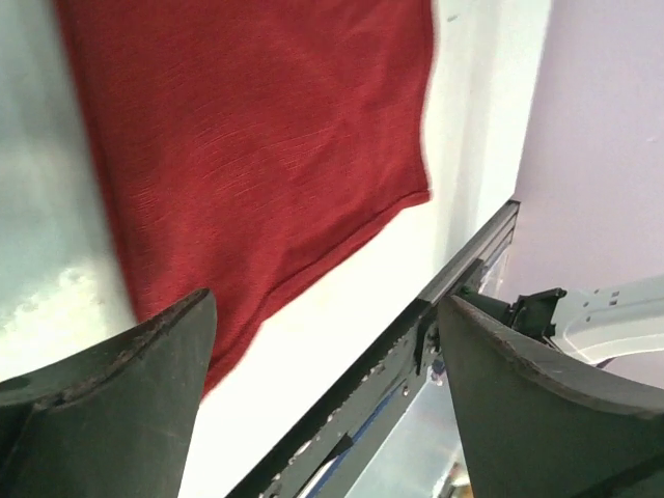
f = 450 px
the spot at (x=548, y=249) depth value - 78.2 centimeters
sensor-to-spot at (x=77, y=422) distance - 6.9 centimeters
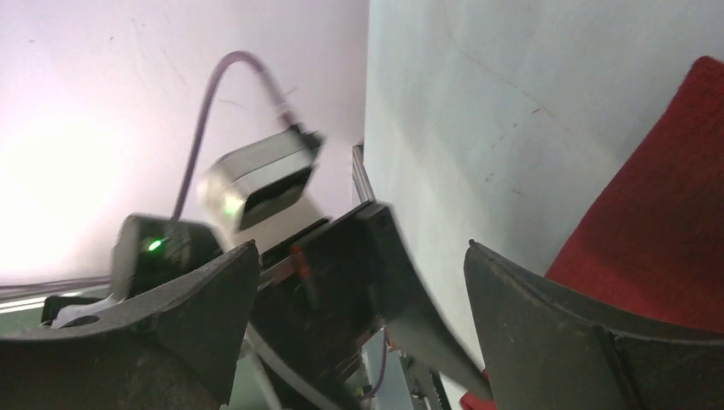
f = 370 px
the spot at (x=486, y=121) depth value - 23.0 centimeters
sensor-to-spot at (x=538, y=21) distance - 17.3 centimeters
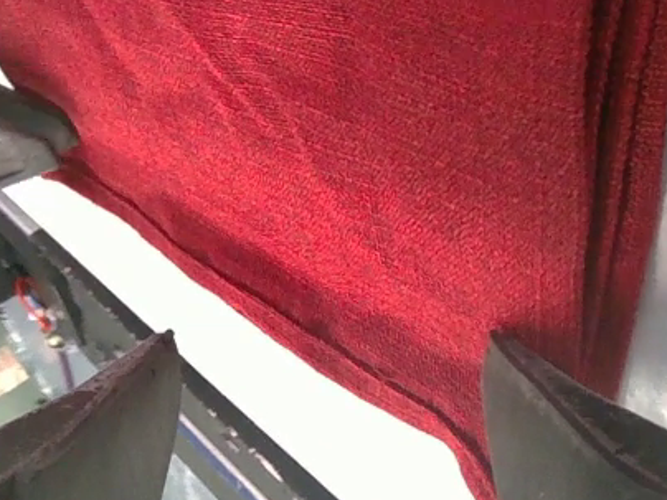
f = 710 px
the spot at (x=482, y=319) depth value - 14.7 centimeters
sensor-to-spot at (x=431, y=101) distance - 12.6 centimeters
